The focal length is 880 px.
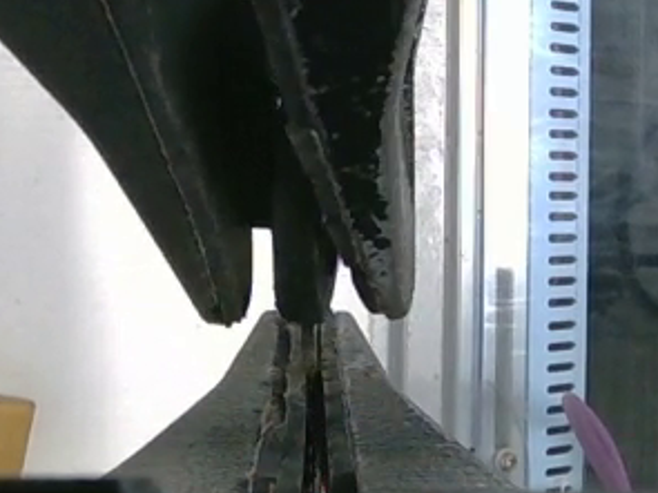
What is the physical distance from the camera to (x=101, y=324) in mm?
361

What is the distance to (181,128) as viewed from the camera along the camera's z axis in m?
0.073

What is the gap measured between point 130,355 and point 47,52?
0.315m

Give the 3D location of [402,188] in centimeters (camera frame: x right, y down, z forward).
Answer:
(0.7, -0.6, 8.3)

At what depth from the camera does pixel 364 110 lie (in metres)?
0.071

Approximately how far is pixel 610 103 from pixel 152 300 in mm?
262

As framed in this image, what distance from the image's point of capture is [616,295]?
47.4cm

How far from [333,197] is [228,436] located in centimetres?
2.8

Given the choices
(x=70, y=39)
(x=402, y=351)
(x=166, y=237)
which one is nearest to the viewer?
(x=70, y=39)

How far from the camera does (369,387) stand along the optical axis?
107 millimetres

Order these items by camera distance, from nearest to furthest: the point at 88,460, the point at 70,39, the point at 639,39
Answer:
the point at 70,39 < the point at 88,460 < the point at 639,39

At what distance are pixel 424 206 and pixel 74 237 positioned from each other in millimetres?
166

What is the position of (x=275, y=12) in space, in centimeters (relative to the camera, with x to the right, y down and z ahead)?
(-0.4, -1.7, 6.1)

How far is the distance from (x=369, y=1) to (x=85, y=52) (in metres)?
0.021

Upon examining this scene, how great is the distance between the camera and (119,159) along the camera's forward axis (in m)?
0.076

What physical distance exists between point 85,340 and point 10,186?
0.227 feet

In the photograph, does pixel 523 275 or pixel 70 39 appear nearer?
pixel 70 39

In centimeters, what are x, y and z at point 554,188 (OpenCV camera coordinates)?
(11.6, -3.0, 45.2)

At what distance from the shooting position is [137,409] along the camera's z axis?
369 mm

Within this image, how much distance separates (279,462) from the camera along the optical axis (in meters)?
0.086

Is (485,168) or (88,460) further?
(485,168)

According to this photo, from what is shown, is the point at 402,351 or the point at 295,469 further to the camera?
the point at 402,351

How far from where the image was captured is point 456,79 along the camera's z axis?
1.399 ft
